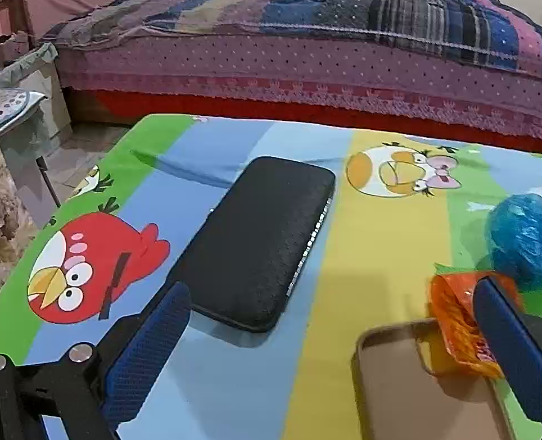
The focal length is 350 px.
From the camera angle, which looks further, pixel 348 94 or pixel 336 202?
pixel 348 94

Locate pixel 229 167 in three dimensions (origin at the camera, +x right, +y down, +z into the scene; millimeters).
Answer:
(-40, -50, 329)

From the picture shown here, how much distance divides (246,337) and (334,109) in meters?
0.917

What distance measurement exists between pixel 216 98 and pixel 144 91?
32.3cm

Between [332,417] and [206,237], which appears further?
[206,237]

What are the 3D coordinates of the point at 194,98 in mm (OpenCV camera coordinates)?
(-277, -415, 1149)

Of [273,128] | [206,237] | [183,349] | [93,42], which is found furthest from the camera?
[93,42]

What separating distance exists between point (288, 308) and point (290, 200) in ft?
0.289

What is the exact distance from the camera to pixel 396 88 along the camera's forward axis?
35.00 inches

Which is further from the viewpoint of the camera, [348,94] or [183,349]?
[348,94]

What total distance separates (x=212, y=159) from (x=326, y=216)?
0.134 meters

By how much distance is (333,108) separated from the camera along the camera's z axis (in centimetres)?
100.1

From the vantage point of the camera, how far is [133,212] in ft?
0.986

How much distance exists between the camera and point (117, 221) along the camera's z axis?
0.294 metres

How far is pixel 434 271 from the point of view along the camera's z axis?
226 mm

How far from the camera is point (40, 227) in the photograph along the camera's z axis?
85.5 cm

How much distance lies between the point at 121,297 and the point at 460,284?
9.15 inches

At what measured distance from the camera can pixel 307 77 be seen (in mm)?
968

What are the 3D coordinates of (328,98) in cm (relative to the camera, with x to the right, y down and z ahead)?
(16.6, -36.3, 98.9)

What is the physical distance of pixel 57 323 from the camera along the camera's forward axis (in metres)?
0.219

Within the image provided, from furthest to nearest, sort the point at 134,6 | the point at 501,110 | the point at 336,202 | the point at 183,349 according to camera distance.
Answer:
the point at 134,6 > the point at 501,110 > the point at 336,202 > the point at 183,349

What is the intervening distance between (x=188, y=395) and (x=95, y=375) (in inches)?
5.19

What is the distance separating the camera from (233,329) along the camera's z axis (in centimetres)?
21.4
